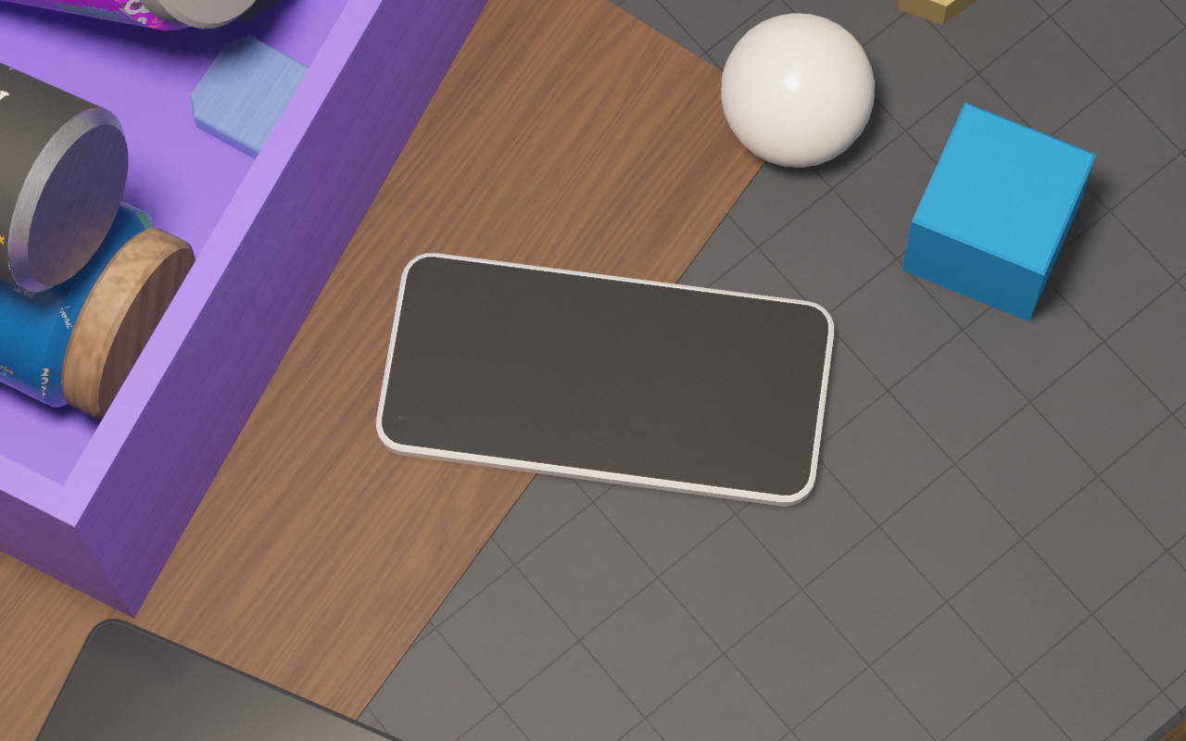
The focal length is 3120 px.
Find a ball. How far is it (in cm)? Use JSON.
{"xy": [797, 90], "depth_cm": 112.5}
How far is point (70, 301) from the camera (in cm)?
108.0
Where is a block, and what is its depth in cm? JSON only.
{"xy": [997, 211], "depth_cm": 111.4}
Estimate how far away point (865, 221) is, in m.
1.168
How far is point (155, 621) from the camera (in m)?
1.122
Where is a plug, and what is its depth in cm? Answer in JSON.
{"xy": [246, 94], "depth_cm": 117.0}
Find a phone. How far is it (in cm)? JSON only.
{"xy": [607, 379], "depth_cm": 113.9}
